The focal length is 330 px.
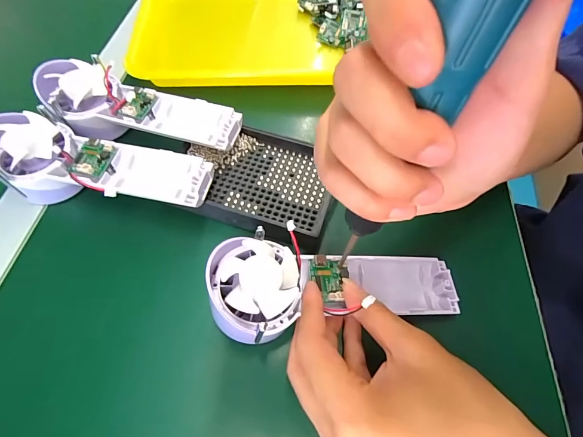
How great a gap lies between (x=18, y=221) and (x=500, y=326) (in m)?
0.396

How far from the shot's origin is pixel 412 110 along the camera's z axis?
112 mm

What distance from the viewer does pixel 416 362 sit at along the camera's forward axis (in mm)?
168

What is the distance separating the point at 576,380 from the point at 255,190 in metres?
0.299

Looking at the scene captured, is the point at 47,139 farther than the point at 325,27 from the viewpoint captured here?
No

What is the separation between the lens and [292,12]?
19.22 inches

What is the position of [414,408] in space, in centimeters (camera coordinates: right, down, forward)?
(5.6, 8.6, 15.1)

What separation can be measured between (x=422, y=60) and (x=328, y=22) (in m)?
0.346

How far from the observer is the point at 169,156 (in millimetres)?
261

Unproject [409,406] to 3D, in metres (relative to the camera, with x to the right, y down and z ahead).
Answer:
(0.054, 0.086, 0.151)

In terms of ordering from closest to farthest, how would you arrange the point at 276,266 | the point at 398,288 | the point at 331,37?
the point at 276,266
the point at 398,288
the point at 331,37

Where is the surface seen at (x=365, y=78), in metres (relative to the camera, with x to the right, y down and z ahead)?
(0.026, -0.049, 0.115)

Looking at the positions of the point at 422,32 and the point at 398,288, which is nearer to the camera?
the point at 422,32

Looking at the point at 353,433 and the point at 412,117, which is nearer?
the point at 412,117

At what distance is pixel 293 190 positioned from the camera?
0.917 feet

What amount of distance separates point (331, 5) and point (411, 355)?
1.326ft

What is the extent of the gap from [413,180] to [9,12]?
33.26 inches

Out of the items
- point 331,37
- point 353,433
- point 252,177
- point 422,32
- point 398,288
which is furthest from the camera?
point 331,37

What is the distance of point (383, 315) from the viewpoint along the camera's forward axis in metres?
0.197

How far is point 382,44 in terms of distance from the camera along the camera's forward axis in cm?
10.4

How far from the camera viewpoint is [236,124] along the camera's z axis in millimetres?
284

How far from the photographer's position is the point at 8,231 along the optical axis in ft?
0.889

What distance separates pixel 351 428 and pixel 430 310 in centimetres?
11.3
